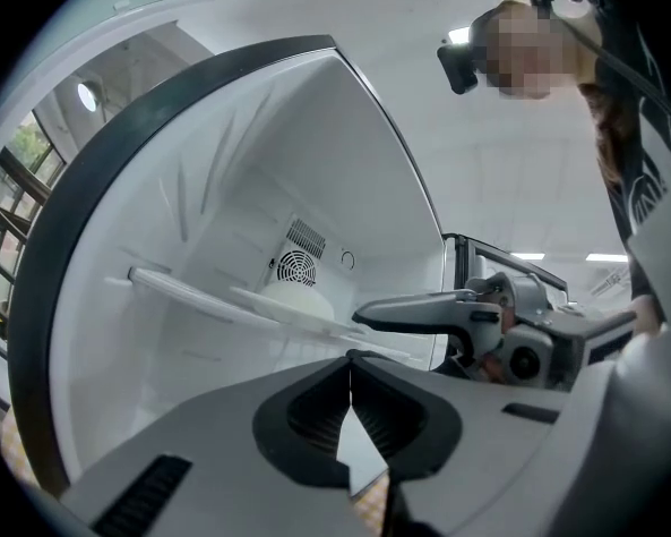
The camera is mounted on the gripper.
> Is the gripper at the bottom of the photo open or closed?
It looks nearly closed.
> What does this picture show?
A wide-angle view from a gripper's camera shows the white inside of what looks like an open fridge, with a second gripper and a person to the right.
> Camera-to-spot at pixel (449, 267) range in mm?
~307 millimetres
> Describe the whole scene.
The camera looks over a grey gripper with black jaws into a white, fridge-like compartment that has a shelf and vents at the back. Another grey and black gripper device reaches in from the right, and a person with a blurred face is at the upper right. The room has a white ceiling with lights, and there is a window on the left.
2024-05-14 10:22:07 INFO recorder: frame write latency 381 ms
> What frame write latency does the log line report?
The log line reports a frame write latency of 381 ms.
> How far does the camera sit from the spot at pixel (366, 159) in mm?
~208 millimetres
